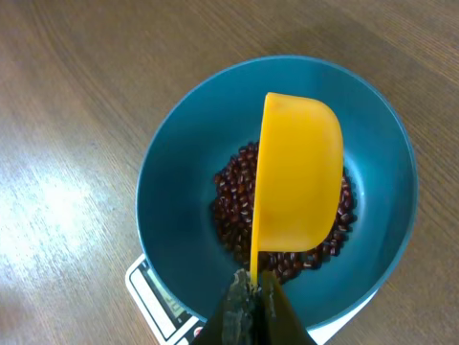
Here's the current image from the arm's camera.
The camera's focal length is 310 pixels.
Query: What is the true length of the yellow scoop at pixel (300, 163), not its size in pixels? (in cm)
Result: 5.5 cm
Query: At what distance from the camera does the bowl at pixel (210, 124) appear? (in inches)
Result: 9.4 in
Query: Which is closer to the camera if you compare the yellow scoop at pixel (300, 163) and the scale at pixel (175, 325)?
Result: the yellow scoop
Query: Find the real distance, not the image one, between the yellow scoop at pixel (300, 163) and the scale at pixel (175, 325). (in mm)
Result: 216 mm
